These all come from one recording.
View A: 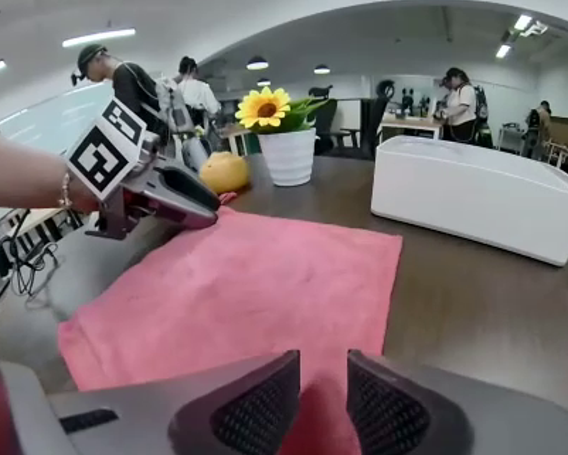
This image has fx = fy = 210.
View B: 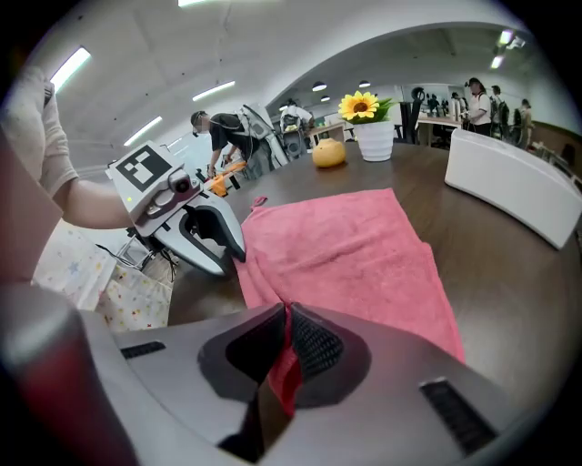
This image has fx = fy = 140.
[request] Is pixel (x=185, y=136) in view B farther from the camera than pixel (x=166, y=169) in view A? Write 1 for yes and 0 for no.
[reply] 1
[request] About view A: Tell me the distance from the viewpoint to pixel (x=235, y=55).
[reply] 4.136 m
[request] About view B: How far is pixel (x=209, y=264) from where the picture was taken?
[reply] 0.135 m
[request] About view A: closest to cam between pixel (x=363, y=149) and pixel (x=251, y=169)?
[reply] pixel (x=251, y=169)
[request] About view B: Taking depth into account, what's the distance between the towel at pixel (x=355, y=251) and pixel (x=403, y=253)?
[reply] 0.051 m
